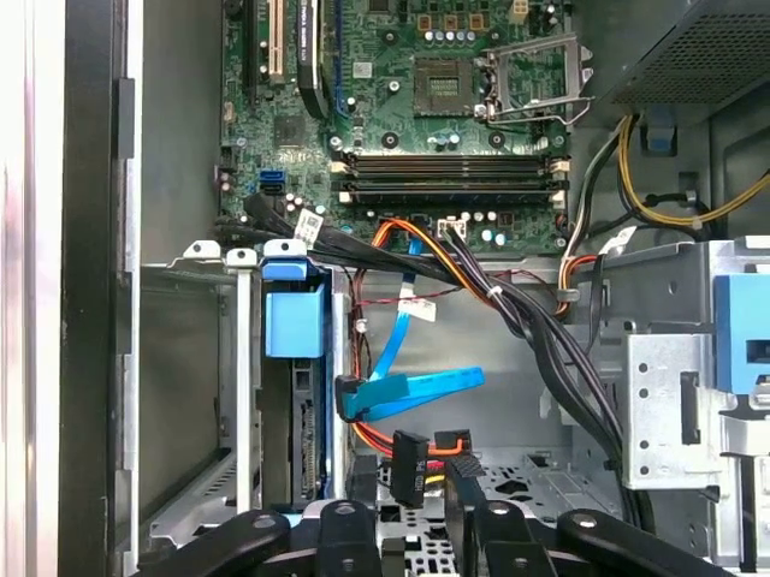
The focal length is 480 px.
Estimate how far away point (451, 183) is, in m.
0.330
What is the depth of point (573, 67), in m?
0.312
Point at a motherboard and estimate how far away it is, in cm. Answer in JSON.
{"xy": [373, 111], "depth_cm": 33.7}
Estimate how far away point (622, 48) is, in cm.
27.1
